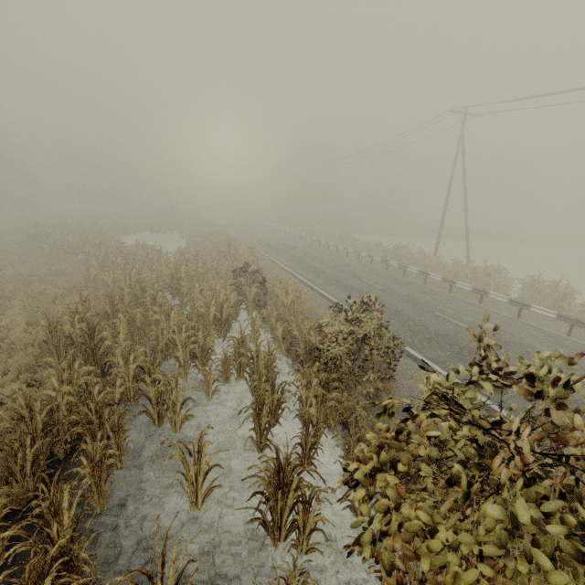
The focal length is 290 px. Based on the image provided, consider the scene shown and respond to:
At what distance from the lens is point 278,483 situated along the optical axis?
415 centimetres

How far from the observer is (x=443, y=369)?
9117 mm

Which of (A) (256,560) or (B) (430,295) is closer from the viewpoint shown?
(A) (256,560)

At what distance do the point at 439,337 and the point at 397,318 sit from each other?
206 centimetres

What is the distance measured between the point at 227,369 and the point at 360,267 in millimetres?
16432

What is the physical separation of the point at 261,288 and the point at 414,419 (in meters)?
11.5

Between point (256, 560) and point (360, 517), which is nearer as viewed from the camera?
point (360, 517)

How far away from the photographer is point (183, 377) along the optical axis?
8.52m

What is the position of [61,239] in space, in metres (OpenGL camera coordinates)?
(-18.43, 4.20, -23.36)

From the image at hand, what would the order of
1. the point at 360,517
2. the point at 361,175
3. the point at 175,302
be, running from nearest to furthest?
the point at 360,517 → the point at 175,302 → the point at 361,175

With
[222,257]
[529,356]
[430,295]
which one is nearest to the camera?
[529,356]

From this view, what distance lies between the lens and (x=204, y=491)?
5.57 metres

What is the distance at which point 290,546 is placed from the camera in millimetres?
4793

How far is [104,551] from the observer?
4.52 m

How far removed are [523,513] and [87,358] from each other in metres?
9.88

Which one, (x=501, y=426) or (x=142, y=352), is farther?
(x=142, y=352)

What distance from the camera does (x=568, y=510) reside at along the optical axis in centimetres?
252

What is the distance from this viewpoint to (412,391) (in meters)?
8.25
